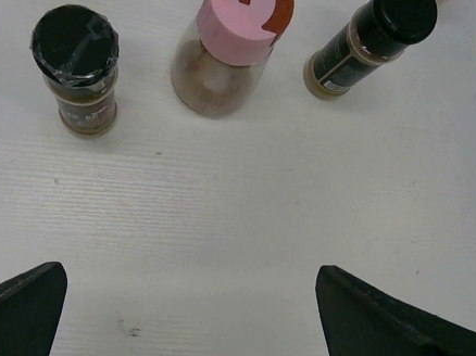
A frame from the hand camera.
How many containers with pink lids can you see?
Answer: I can see one container with a pink lid.
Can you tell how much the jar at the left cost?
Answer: No, I can't tell its price from this photo.
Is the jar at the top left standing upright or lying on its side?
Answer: Standing upright.
How much jaw opening does the dark-capped jar near x=77, y=71 require? Report lengths in mm. Digits only.
Answer: 37
